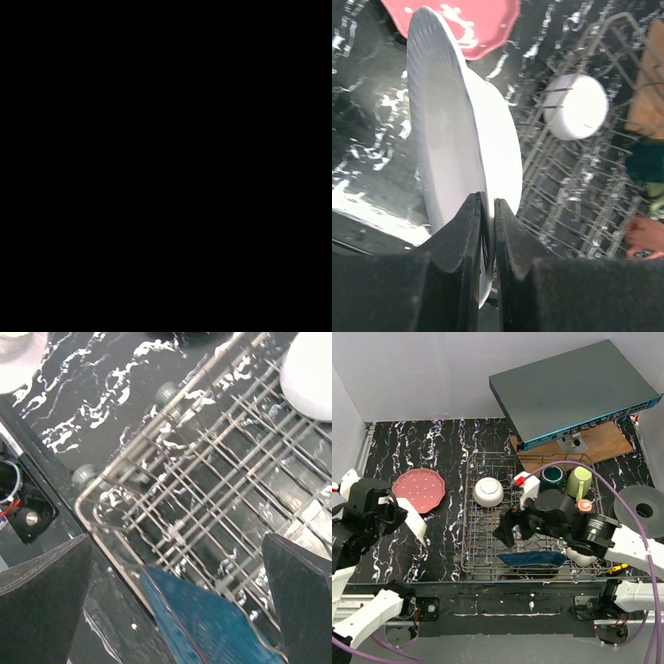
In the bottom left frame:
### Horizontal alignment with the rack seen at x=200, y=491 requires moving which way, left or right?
I'd say right.

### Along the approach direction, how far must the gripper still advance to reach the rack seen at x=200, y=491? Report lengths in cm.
16.1 cm in the pointing direction.

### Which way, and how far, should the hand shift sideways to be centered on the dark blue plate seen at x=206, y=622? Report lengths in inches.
Maybe 0.9 in right.

